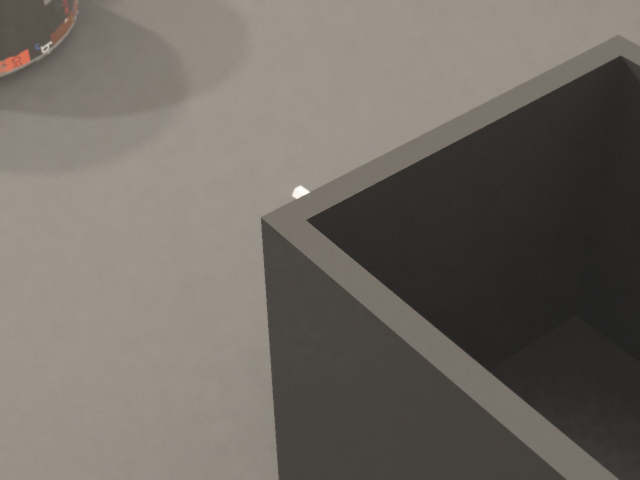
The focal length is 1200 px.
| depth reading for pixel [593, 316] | 0.30 m |
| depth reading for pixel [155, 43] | 0.41 m |
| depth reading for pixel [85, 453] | 0.28 m |
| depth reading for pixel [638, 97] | 0.25 m |
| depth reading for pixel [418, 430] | 0.20 m |
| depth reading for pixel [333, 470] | 0.24 m |
